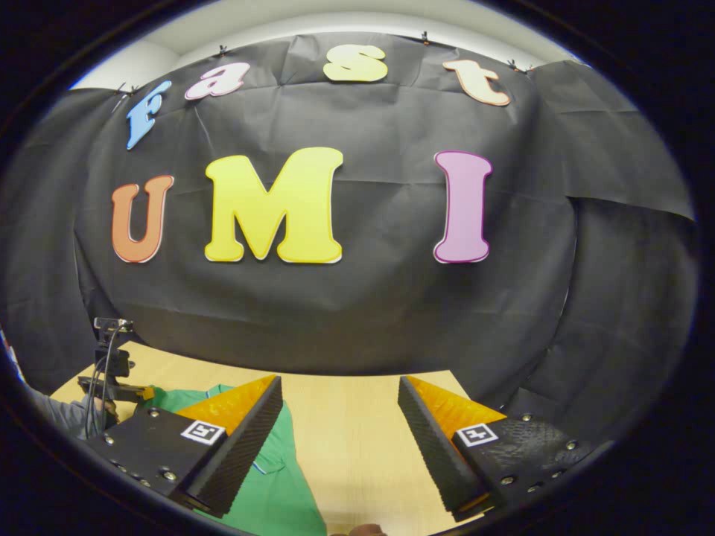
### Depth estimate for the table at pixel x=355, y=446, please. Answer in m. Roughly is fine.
Approximately 0.34 m.

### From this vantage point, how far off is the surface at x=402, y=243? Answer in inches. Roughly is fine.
Approximately 22 in.

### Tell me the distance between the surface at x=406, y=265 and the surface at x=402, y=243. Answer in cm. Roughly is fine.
6 cm

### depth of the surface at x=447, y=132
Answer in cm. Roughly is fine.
Roughly 52 cm from the viewpoint.

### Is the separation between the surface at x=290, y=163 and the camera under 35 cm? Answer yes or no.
No.

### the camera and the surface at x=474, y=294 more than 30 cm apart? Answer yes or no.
Yes.

